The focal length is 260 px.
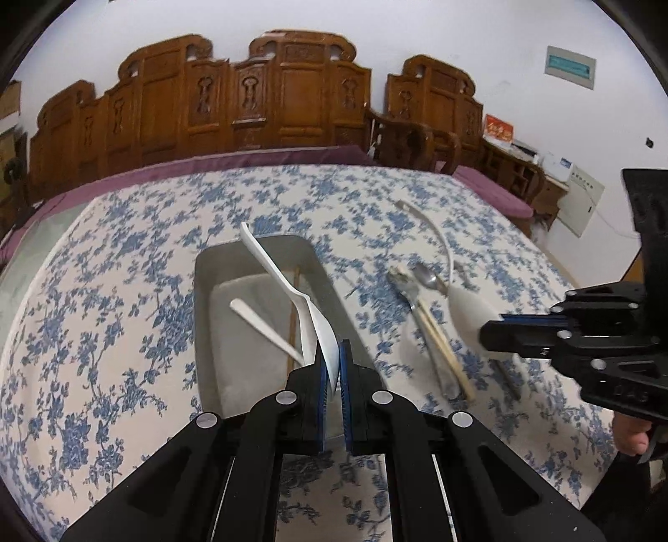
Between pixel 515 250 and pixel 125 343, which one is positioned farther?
pixel 515 250

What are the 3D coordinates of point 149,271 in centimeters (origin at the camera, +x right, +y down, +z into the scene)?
(-24.8, -1.6, 28.1)

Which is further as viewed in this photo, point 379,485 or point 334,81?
point 334,81

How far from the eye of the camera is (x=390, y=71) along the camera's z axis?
1006 millimetres

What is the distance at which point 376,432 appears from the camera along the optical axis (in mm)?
68

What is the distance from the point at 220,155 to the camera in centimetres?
95.4

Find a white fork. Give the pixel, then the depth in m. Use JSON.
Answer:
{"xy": [259, 321], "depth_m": 0.243}

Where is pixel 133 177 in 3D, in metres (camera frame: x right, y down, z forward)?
(-0.867, -0.460, 0.789)

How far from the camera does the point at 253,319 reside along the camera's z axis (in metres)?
0.243

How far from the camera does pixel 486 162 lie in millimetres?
1283

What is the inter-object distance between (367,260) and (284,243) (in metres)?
0.120

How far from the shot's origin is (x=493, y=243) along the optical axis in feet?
1.436

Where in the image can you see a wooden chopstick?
(293, 322)

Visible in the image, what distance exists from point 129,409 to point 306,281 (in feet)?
0.782

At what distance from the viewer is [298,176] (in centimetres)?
53.8

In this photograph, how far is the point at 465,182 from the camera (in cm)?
96.8

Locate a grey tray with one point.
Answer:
(201,292)

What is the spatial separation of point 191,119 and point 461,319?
4.309 feet

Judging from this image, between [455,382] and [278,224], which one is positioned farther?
[278,224]

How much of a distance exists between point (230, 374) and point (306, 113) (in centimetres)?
121.7
